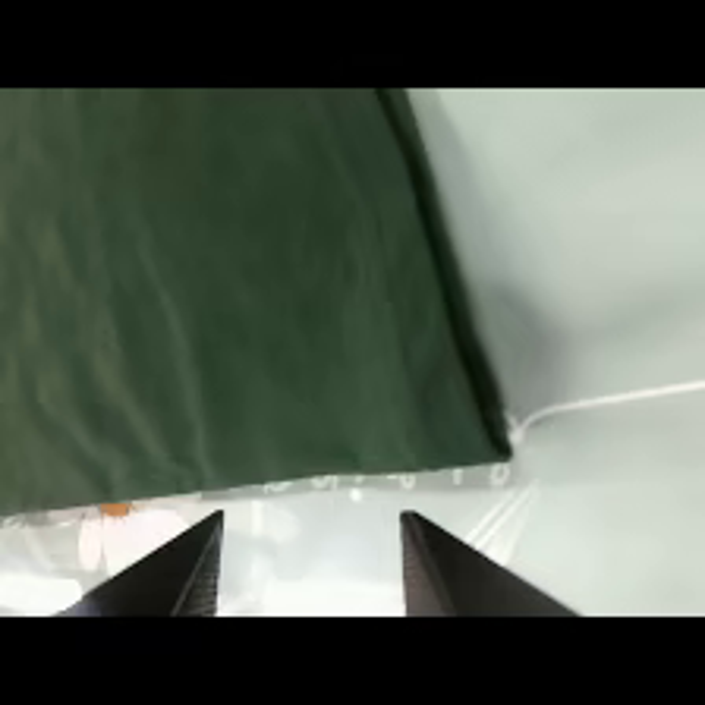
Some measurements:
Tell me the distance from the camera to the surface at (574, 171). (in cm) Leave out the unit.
15.8

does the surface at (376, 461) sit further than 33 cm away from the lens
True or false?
false

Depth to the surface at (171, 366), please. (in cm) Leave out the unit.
26.4

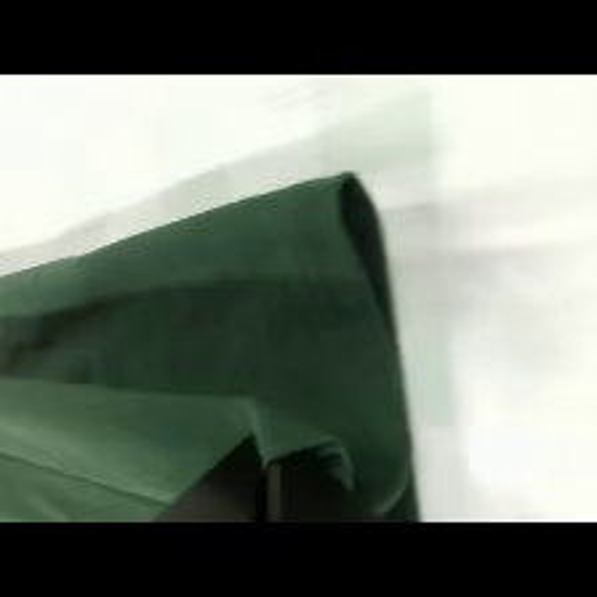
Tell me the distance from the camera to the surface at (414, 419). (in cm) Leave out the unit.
20.4

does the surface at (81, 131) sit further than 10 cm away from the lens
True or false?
true

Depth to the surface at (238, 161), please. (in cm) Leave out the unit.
22.5

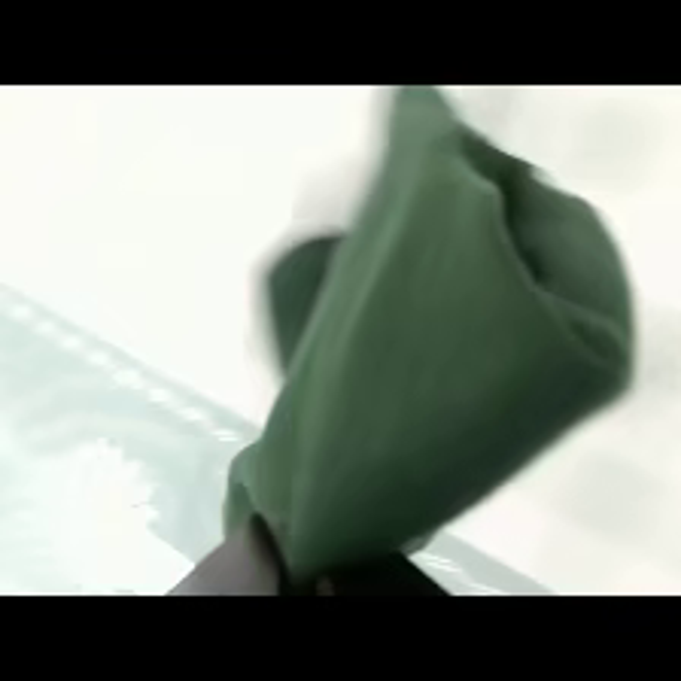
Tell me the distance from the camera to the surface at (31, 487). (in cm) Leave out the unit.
63.2

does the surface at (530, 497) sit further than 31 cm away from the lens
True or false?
true

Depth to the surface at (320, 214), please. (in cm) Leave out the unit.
44.9

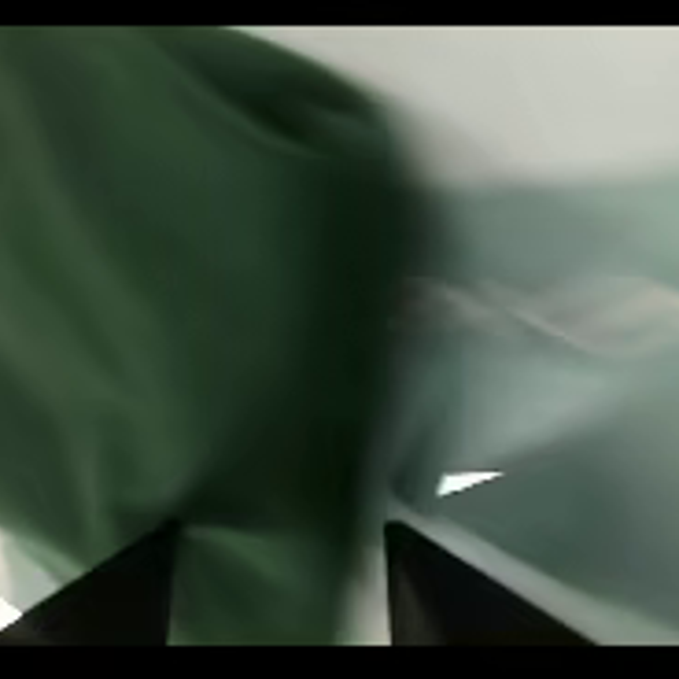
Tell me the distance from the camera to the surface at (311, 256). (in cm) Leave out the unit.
16.5

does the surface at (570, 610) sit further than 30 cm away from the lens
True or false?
false

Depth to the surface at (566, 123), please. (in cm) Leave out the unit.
12.4

